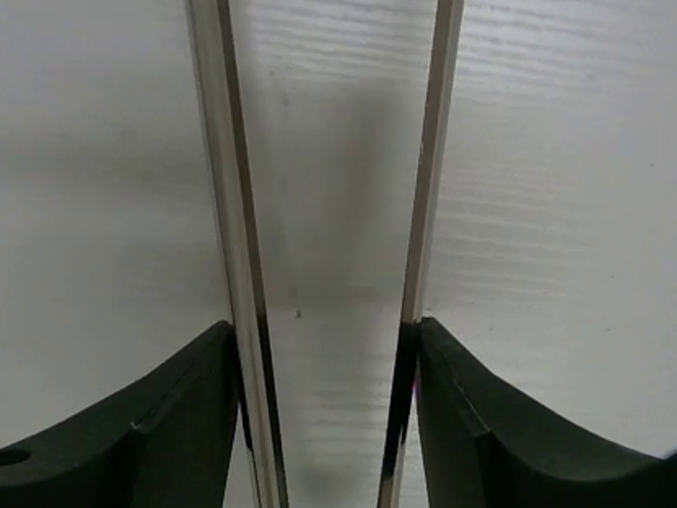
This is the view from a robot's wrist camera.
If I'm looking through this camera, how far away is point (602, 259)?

About 178 mm

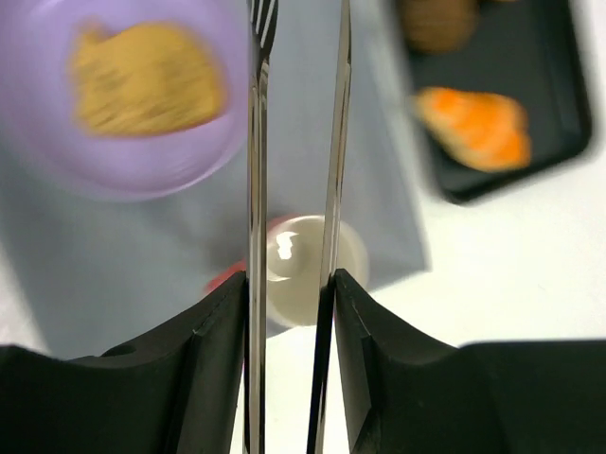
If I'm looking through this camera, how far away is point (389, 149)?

About 382 mm

